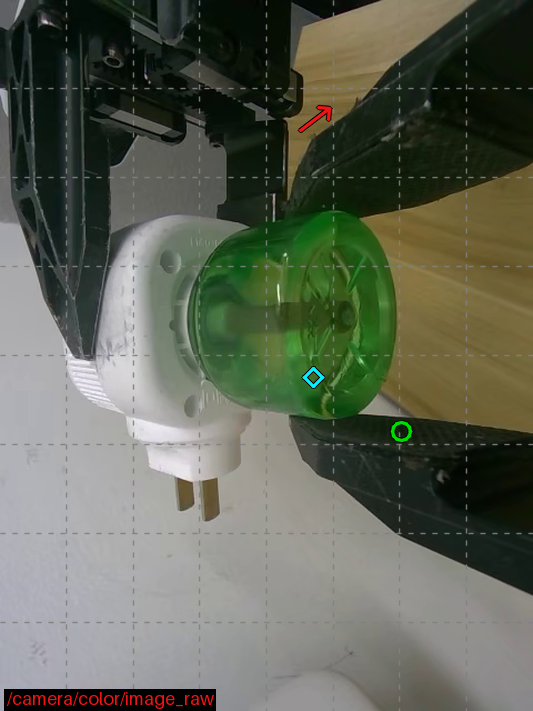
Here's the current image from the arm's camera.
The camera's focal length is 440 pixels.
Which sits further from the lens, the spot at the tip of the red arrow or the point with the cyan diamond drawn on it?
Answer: the spot at the tip of the red arrow
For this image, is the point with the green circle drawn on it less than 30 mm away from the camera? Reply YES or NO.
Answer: NO
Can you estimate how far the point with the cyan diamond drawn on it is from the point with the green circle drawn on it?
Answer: 17 mm
